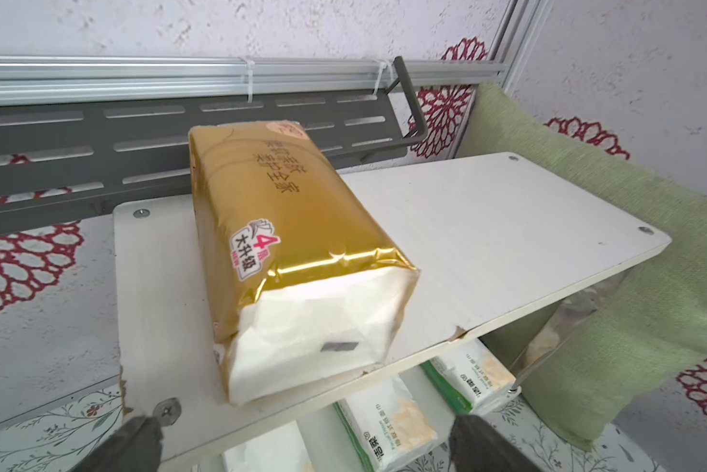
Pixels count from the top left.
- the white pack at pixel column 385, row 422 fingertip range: 33 cm
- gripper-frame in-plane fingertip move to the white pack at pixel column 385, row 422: right: 8 cm, down: 25 cm
